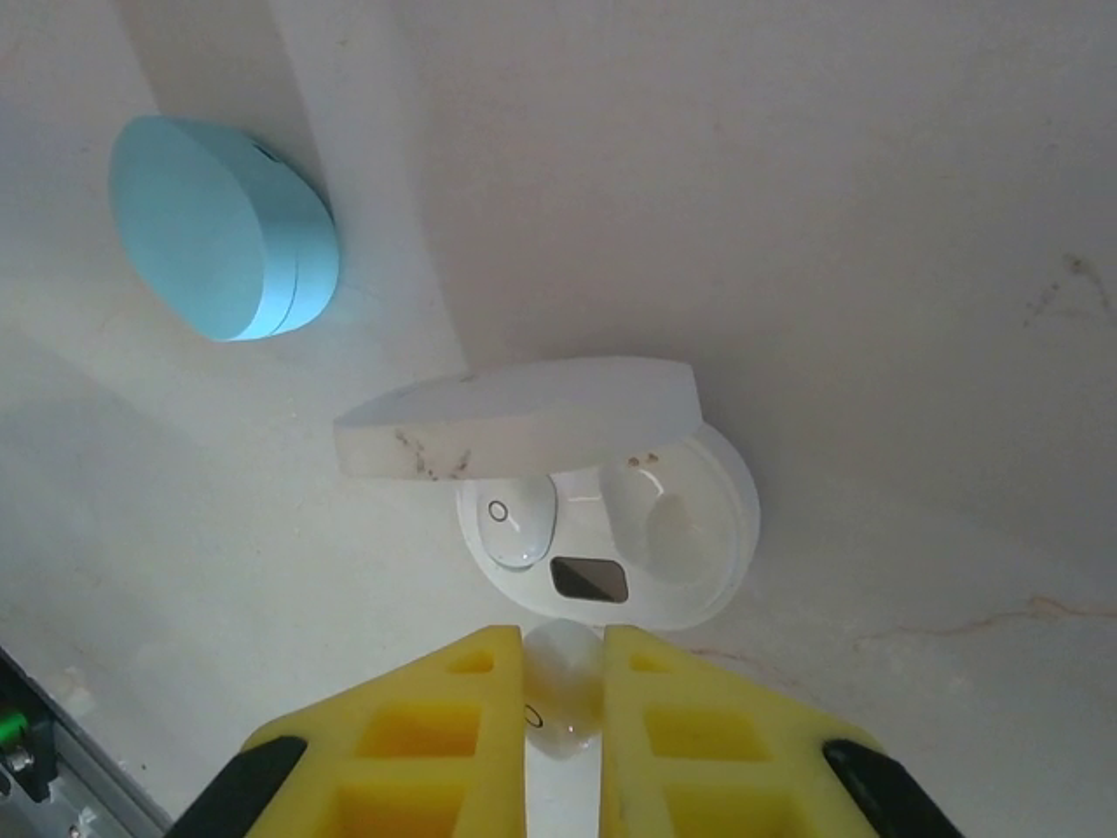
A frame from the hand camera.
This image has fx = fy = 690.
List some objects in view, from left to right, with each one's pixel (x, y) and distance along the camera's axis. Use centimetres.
light blue earbud case: [224, 231]; 14.4 cm
white earbud charging case: [594, 491]; 12.0 cm

